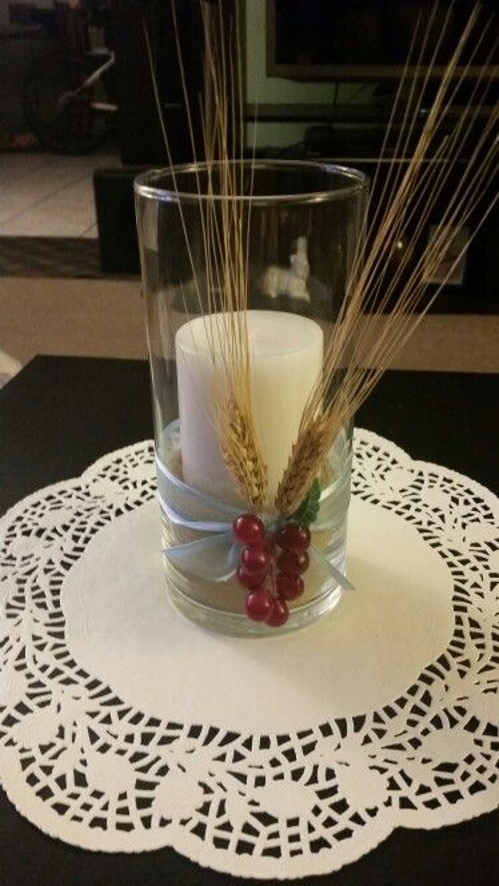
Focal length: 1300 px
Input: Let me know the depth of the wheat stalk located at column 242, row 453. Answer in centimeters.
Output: 58.6 cm
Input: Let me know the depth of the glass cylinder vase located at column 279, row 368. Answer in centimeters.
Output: 59.8 cm
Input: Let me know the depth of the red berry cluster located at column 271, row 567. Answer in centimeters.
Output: 60.4 cm
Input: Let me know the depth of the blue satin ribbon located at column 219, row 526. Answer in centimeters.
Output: 61.6 cm
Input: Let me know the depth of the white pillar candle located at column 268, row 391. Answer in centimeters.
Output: 60.1 cm
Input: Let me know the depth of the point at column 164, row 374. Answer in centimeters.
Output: 65.7 cm
